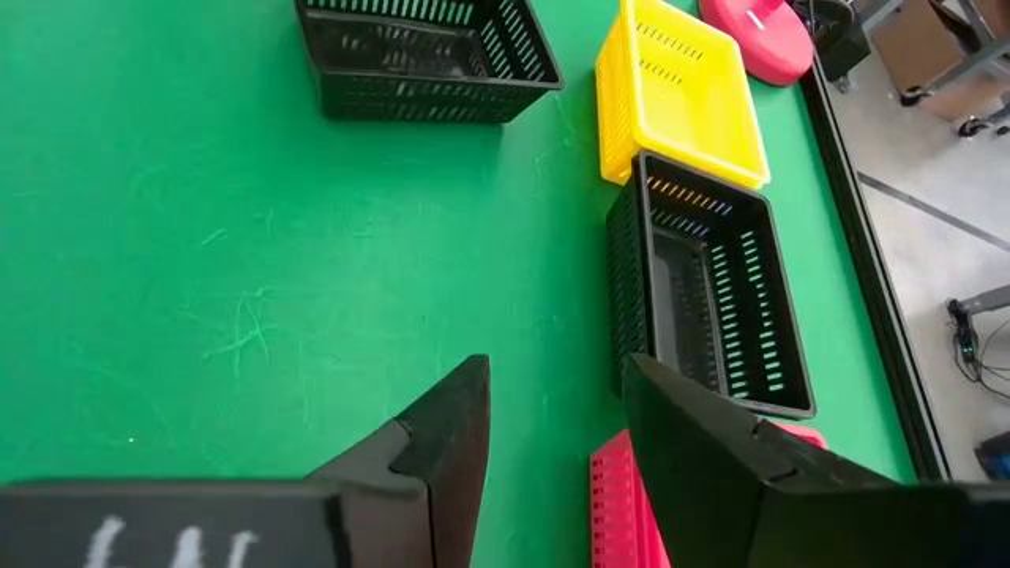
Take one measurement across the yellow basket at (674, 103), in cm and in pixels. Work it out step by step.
True size ≈ 11.4 cm
Opposite edges: (597, 94), (750, 94)
Size in pixels = 750 − 597 = 153 px
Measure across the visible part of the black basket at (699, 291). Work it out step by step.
True size ≈ 10.8 cm
Opposite edges: (610, 290), (785, 283)
Size in pixels = √((785 − 610)² + (290 − 283)²) = 175 px
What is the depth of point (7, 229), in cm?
20.7
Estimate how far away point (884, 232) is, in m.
2.17
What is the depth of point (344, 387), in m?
0.24
